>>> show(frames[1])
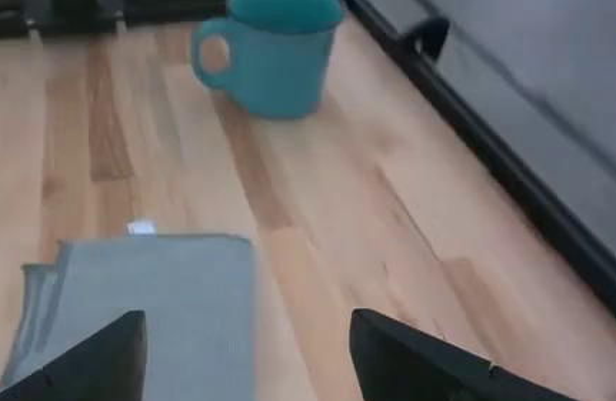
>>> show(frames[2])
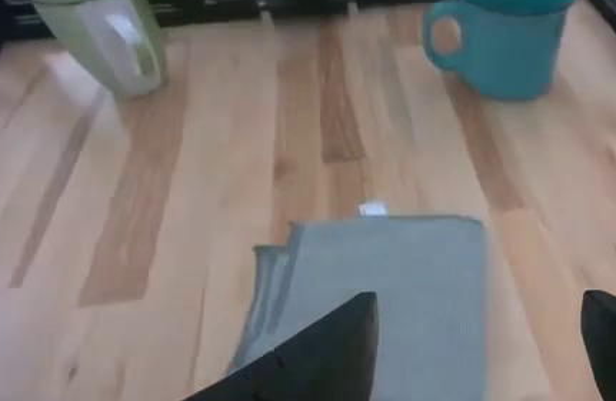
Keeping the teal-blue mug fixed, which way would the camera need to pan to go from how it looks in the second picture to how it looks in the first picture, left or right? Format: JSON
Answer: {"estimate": "right"}
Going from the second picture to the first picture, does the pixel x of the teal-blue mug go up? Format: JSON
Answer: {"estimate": "no"}
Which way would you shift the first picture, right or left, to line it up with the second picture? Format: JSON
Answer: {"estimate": "right"}
